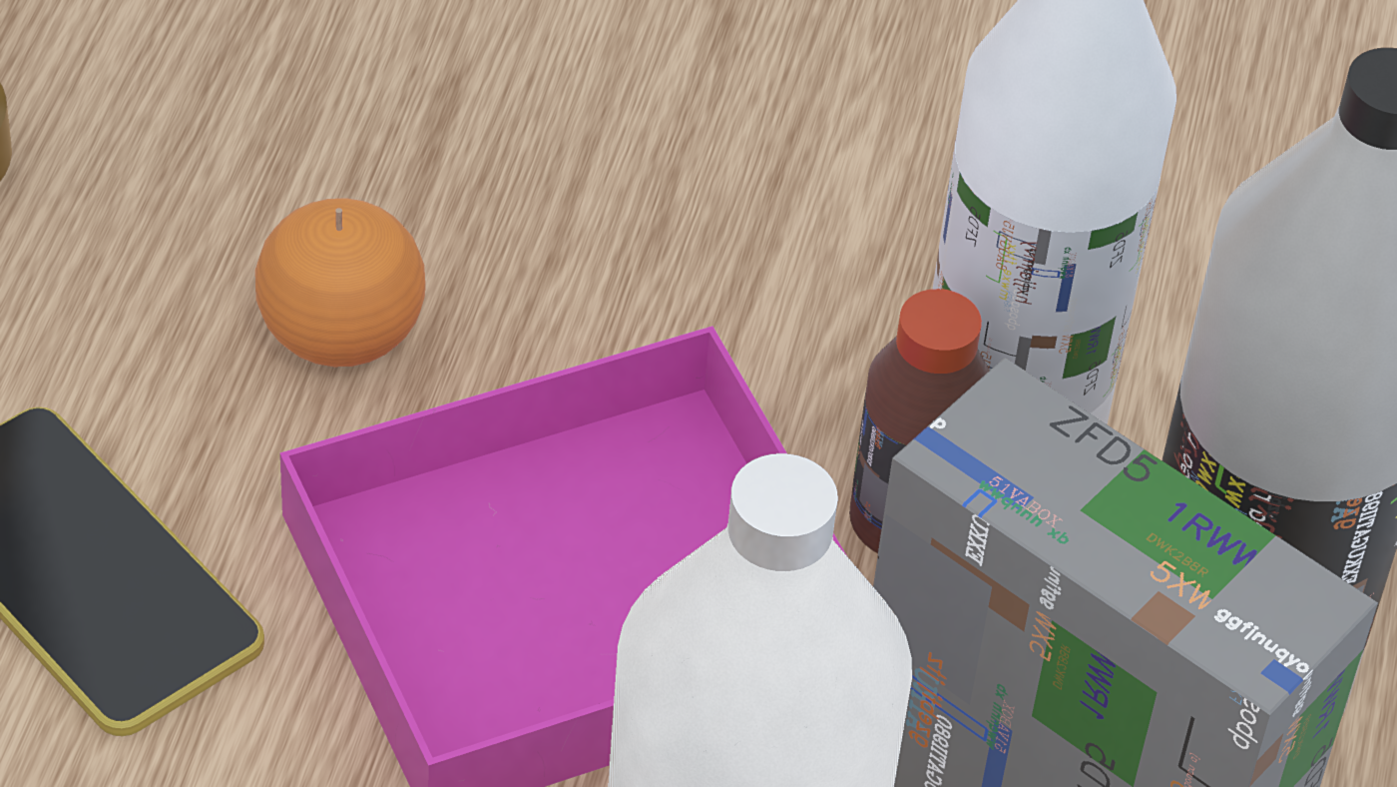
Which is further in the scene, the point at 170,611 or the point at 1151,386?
the point at 1151,386

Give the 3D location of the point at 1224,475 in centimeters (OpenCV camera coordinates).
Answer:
(17.9, 2.8, 129.6)

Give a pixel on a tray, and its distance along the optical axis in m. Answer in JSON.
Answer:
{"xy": [518, 549], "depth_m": 1.447}

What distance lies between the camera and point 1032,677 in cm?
123.8

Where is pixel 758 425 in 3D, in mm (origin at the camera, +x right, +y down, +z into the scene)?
(23, 12, 1455)

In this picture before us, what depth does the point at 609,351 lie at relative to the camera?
151.9cm

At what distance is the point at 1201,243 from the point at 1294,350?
0.34 m

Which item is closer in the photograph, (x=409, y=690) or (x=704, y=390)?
(x=409, y=690)

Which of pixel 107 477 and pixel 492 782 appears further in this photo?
pixel 107 477

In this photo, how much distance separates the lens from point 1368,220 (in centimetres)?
121.2

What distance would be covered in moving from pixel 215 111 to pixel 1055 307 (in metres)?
0.40

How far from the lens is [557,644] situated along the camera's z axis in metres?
1.42

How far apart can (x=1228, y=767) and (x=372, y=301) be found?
1.402 feet

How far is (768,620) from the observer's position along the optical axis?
42.69 inches

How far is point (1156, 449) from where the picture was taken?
1.50 metres

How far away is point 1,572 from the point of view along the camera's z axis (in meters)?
1.42

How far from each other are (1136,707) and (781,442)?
0.31 m

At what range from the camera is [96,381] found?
1494mm
